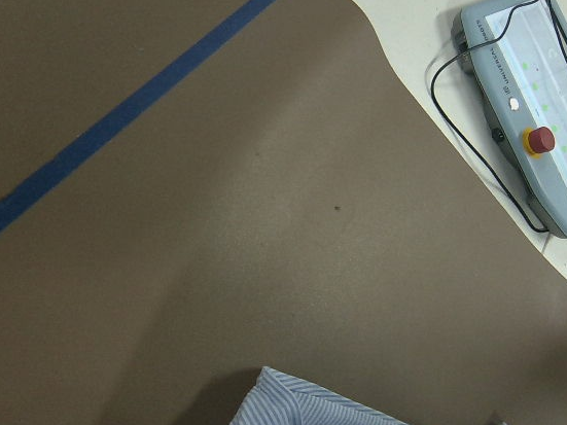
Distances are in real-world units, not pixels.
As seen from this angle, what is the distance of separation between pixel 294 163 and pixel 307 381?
121 millimetres

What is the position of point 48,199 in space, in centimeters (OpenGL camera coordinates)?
(-10.3, 0.6, -21.1)

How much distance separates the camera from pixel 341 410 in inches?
9.82

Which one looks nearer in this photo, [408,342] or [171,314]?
[171,314]

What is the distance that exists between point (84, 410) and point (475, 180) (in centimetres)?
30.0

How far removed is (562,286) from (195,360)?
31.5 cm

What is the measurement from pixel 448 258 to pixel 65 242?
242 millimetres

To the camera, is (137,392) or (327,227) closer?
(137,392)

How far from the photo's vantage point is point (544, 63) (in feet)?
1.958

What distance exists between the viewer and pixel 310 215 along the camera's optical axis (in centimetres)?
28.0

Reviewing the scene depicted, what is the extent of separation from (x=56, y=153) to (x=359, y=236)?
0.174m

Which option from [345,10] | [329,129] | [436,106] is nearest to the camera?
[329,129]

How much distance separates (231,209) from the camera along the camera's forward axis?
0.836ft

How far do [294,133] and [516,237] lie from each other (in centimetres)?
20.9

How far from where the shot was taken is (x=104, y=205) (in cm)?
22.3

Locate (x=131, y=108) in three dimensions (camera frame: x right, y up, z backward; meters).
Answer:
(-0.075, 0.052, -0.238)

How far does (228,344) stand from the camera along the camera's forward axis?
239mm

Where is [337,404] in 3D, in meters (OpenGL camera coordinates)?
(0.028, -0.100, -0.250)

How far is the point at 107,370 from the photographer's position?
210 mm

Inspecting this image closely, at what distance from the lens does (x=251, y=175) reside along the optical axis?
26.5 cm

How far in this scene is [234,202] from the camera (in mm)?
257

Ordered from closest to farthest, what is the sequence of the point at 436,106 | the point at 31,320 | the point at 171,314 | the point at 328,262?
the point at 31,320, the point at 171,314, the point at 328,262, the point at 436,106

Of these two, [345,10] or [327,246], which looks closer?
[327,246]
